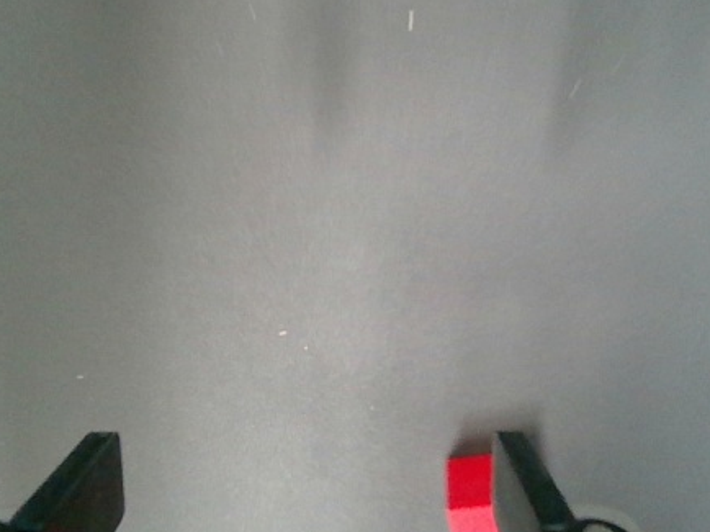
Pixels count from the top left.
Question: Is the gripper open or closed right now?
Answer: The gripper is open, with its two fingers spread well apart.

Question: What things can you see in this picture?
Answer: I can see a red block, two dark gripper fingers, part of a pale rounded object with something dark by it, and a grey surface with a few light specks.

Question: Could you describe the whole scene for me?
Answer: The view looks onto a mostly empty grey surface marked with a few small light specks and soft shadows. Two dark gripper fingers reach in from the bottom, and a bright red block sits beside the right one. Part of a pale rounded shape with something dark by it shows at the bottom edge near that finger.

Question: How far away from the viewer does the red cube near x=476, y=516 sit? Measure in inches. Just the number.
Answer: 11.4

